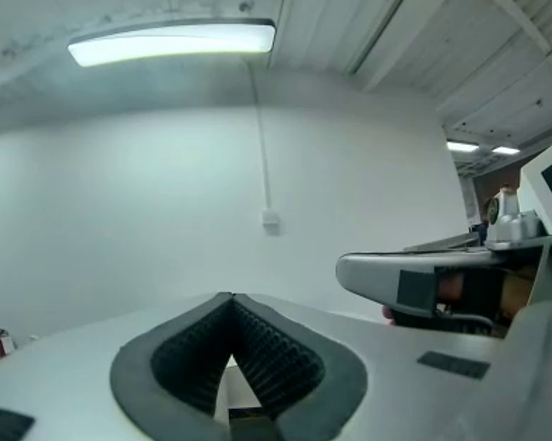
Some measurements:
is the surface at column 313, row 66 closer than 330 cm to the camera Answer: yes
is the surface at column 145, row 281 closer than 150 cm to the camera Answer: yes
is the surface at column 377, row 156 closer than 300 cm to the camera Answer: yes
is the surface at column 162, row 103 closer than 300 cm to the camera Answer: yes
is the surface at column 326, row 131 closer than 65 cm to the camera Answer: no
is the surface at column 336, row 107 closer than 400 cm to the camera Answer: yes
